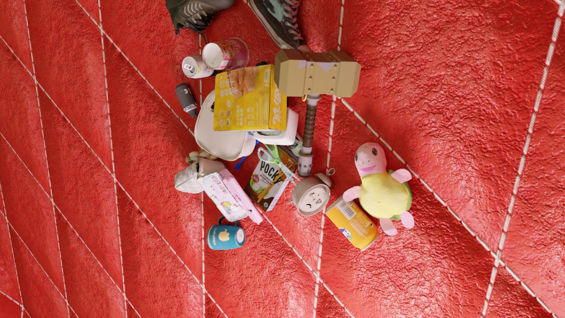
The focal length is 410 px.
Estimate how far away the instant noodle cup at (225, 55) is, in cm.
112.5
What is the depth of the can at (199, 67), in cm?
116.2
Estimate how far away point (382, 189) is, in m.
0.965
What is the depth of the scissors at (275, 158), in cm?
111.6
